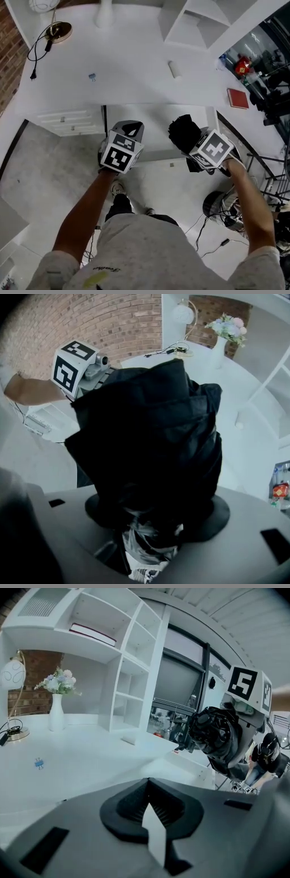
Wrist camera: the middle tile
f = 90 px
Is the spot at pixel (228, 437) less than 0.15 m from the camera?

No

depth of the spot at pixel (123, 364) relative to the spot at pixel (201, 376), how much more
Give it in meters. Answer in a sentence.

The spot at pixel (123, 364) sits 0.147 m further back.

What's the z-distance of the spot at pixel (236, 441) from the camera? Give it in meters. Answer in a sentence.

It's 0.179 m away.

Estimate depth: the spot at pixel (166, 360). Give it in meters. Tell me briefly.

About 0.392 m.

